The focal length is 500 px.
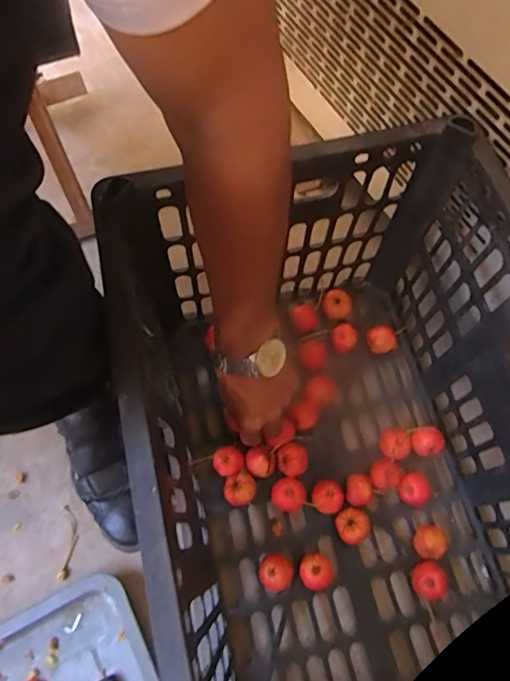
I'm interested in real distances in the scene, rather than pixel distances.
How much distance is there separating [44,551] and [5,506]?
71 millimetres

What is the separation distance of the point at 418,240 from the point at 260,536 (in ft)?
1.197

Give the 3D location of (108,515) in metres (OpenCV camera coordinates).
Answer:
(-0.152, 0.181, 0.515)

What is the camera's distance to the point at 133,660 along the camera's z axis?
19.05 inches

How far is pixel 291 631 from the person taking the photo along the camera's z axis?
0.493m

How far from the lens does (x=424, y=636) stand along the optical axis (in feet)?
1.612

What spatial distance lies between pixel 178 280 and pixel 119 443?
17.8 centimetres

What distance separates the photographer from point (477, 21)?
0.377m

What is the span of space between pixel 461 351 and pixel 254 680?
37.1 centimetres

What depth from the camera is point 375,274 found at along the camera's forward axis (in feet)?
2.041

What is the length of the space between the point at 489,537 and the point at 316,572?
0.637ft

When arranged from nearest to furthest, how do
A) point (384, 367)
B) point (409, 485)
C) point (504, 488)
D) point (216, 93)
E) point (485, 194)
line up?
point (216, 93), point (485, 194), point (504, 488), point (409, 485), point (384, 367)

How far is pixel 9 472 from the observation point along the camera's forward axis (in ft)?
1.838

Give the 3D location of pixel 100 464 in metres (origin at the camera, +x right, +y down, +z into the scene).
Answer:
(-0.160, 0.129, 0.517)

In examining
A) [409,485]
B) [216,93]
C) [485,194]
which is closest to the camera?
[216,93]

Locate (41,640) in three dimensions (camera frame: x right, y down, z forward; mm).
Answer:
(-215, 302, 501)

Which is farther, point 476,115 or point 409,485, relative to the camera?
point 409,485

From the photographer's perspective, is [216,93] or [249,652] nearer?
[216,93]

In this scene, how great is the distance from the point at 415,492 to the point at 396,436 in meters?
0.060

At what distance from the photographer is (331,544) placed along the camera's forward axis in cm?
53.0

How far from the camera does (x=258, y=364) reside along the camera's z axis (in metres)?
0.455

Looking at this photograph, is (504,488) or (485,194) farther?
(504,488)

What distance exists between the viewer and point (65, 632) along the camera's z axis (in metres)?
0.502
